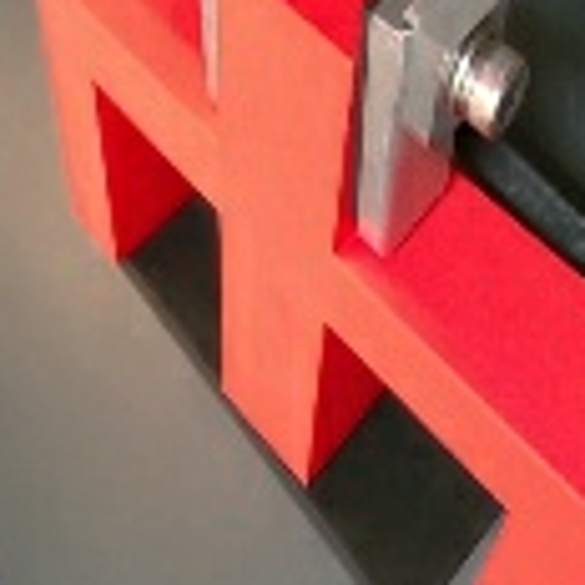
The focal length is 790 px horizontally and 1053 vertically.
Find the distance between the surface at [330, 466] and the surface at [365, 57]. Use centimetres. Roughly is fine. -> 10
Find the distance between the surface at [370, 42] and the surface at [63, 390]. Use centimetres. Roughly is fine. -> 21
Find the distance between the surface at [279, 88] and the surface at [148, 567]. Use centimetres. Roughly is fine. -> 18
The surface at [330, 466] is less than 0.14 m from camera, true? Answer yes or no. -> no
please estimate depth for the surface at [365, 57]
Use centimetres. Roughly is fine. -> 12
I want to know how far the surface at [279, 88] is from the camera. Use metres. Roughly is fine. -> 0.13
